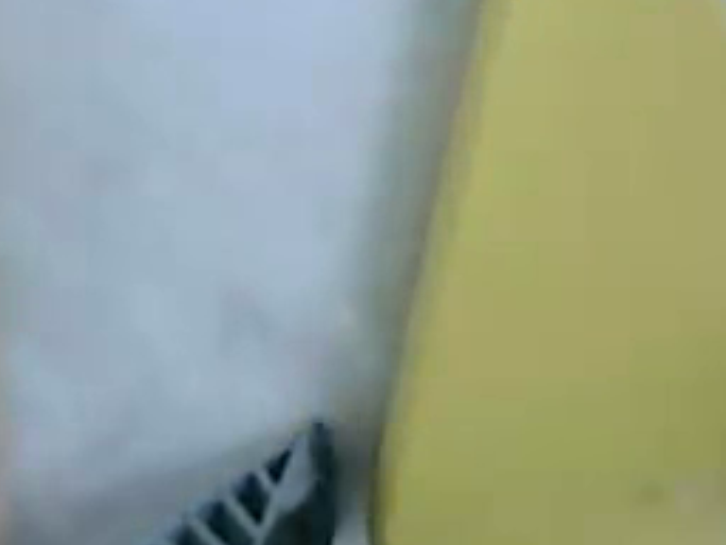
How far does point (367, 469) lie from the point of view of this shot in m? 0.116 m
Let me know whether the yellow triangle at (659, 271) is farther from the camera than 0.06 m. yes
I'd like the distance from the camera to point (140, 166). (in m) 0.107 m
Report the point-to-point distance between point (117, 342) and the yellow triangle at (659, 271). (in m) 0.046 m
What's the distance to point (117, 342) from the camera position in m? 0.111 m
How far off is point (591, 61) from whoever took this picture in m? 0.100 m
